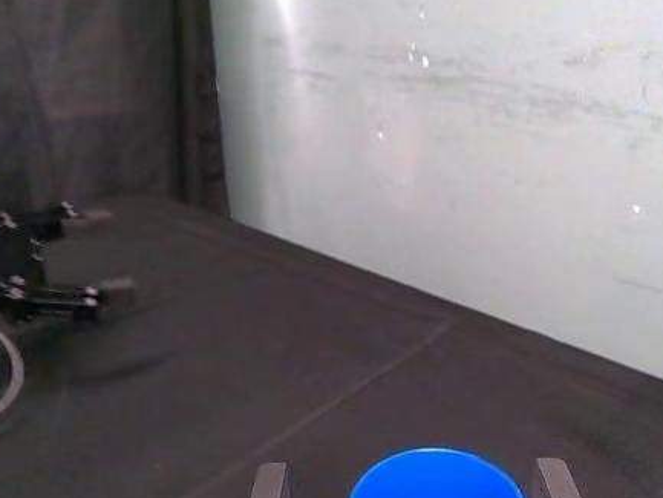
distance the spot at pixel (115, 451) and the spot at pixel (250, 235)
A. 23.4 centimeters B. 38.4 centimeters
-> B
From the camera's point of view, is the spot at pixel (225, 379) or the spot at pixel (469, 74) farther away?
A. the spot at pixel (469, 74) B. the spot at pixel (225, 379)
-> A
what depth is the spot at pixel (617, 475) at
A. 33.7 centimeters B. 7.3 centimeters C. 15.7 centimeters
-> A
Distance from the spot at pixel (68, 195) to the spot at pixel (617, 475)?
A. 39.2 centimeters B. 75.9 centimeters
-> B
